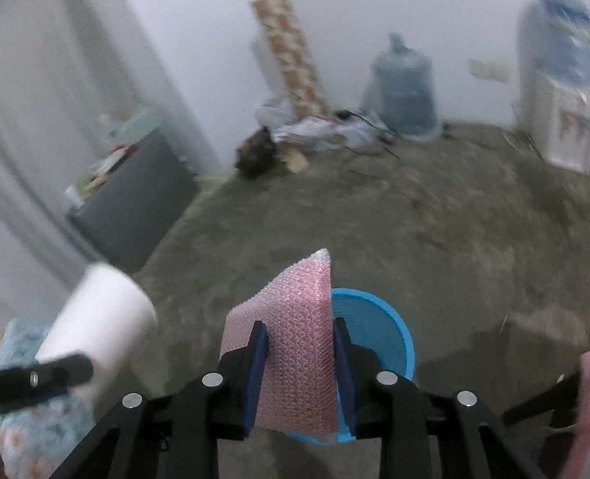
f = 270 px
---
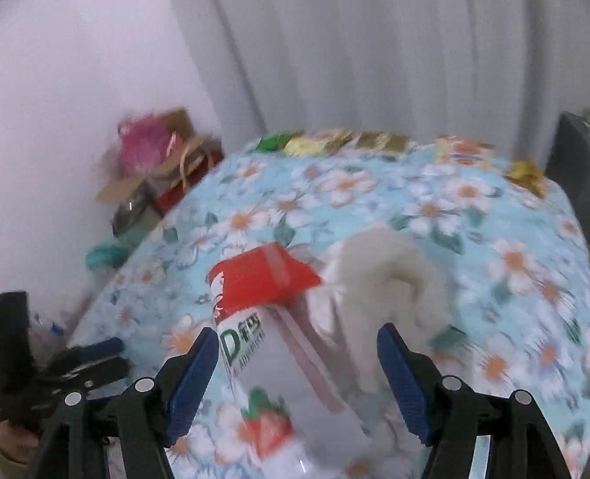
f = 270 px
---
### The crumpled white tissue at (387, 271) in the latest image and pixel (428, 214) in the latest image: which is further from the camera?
pixel (428, 214) in the latest image

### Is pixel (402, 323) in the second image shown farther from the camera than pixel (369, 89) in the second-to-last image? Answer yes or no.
no

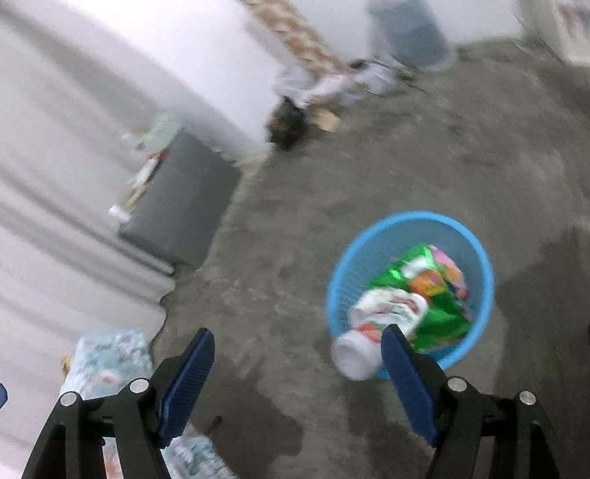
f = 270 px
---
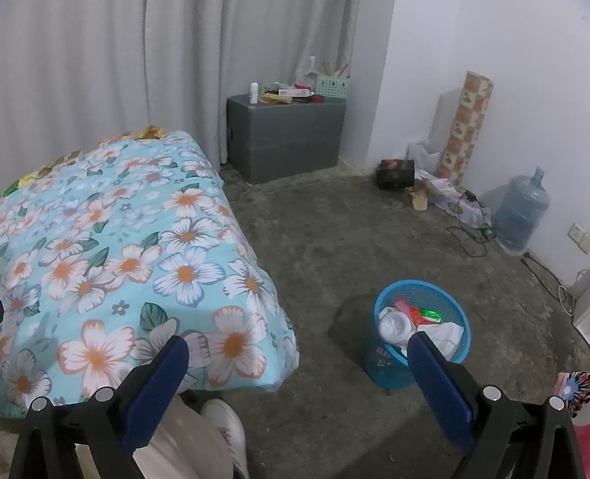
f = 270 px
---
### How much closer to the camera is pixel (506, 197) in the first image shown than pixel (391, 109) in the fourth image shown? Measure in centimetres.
68.2 centimeters

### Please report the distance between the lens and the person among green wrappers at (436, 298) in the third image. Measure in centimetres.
around 37.7 centimeters

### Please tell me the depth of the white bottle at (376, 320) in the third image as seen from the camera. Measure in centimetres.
around 32.9 centimeters

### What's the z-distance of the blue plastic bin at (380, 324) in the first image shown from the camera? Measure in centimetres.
around 40.7 centimeters

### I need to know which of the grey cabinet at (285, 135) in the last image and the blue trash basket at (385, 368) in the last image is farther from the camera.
the grey cabinet

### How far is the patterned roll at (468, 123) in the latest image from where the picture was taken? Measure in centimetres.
around 118.8 centimeters

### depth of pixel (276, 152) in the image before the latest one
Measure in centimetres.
around 130.8 centimeters

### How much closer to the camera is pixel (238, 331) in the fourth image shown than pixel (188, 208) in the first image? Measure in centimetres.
109.7 centimeters

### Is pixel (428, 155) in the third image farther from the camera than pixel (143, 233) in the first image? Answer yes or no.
no

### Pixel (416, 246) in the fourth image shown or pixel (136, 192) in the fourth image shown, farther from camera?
pixel (416, 246) in the fourth image shown

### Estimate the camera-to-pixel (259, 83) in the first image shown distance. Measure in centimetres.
around 139.4 centimeters

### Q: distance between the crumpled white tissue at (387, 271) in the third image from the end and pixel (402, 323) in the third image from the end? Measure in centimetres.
around 4.0 centimeters

